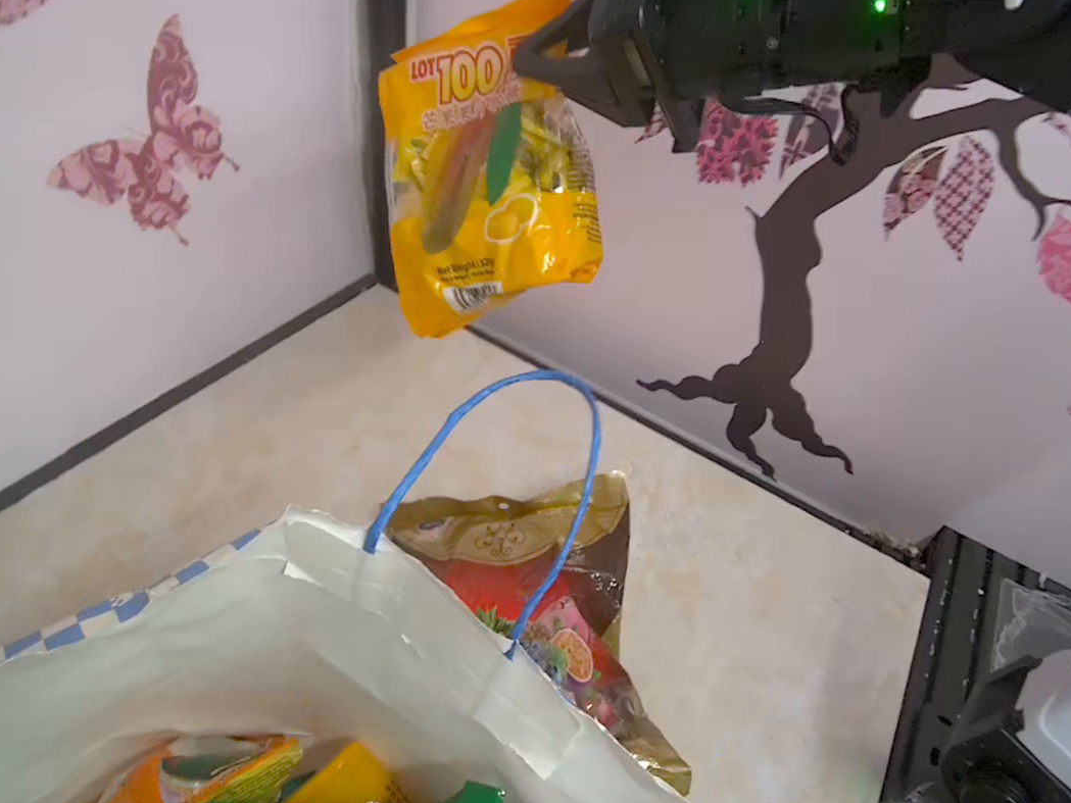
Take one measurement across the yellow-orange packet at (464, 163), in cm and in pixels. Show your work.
Physical span ~ 12.4 cm
Endpoints: (391, 173), (586, 148)
Apparent span = sqrt((586 - 391)**2 + (173 - 148)**2) = 197 px
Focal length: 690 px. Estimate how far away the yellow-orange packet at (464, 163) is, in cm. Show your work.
Depth = focal length * physical span / apparent span = 690 * 12.4 / 197 = 43.4 cm
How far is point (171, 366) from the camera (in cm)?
73.3
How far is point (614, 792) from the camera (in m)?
0.275
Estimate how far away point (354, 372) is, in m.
0.759
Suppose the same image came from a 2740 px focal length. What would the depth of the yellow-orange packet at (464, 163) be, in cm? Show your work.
Depth = focal length * physical span / apparent span = 2740 * 12.4 / 197 = 172.5 cm
